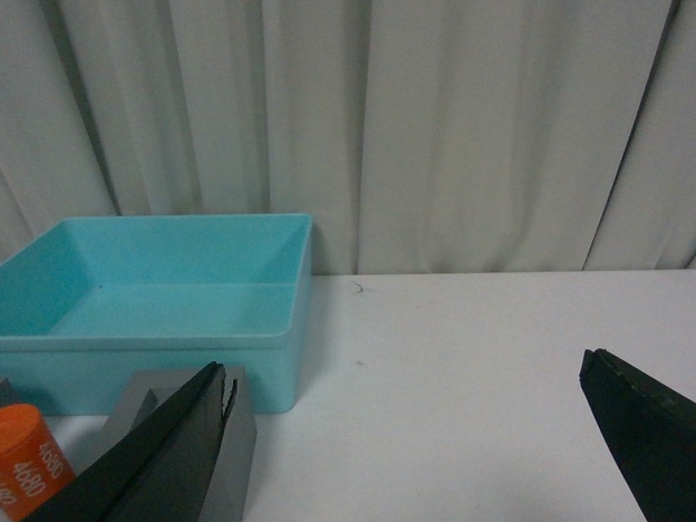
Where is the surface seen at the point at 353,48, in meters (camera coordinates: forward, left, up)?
(0.471, -0.005, 0.225)

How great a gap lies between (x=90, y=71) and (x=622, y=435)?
1.909ft

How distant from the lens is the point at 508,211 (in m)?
0.579

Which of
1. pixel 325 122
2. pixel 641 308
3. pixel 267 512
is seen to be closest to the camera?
pixel 267 512

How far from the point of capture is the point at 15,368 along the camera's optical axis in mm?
375

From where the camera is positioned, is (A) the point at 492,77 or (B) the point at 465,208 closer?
(A) the point at 492,77

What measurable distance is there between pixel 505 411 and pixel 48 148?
57.8cm

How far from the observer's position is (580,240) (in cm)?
59.6

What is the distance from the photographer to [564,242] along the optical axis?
23.65 inches

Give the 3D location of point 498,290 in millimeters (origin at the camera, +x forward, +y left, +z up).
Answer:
(589, -200, -40)

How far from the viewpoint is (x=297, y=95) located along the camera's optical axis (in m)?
0.486

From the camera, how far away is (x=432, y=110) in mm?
491

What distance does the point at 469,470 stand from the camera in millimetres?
366

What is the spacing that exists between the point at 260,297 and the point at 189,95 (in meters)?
0.253

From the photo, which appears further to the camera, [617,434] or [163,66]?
[163,66]

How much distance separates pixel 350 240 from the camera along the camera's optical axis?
599mm

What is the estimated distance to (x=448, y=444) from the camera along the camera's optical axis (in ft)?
1.270

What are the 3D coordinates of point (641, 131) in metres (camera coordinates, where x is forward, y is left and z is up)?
(0.505, -0.337, 0.149)

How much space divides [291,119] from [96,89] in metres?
0.225

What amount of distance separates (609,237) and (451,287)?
0.226m

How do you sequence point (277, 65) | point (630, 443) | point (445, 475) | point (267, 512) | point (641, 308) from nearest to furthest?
point (630, 443) → point (267, 512) → point (445, 475) → point (277, 65) → point (641, 308)

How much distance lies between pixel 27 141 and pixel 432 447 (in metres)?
0.550

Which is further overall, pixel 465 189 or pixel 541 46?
pixel 465 189
